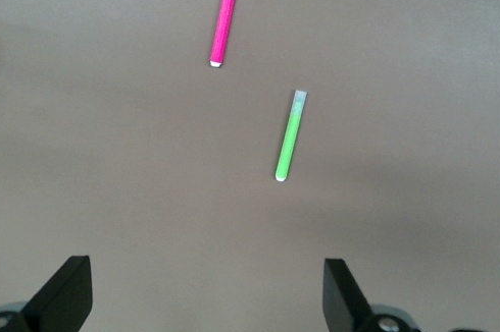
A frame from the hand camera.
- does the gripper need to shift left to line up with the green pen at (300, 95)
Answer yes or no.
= No
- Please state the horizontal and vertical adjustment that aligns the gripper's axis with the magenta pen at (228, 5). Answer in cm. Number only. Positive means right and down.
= 0.1, -17.6
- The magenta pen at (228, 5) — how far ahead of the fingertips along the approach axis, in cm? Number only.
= 38.6
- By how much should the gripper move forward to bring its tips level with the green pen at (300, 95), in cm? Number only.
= 39.0
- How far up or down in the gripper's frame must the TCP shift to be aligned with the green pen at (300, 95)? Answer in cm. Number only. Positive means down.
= -5.6
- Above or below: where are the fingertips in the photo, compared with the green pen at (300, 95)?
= Below
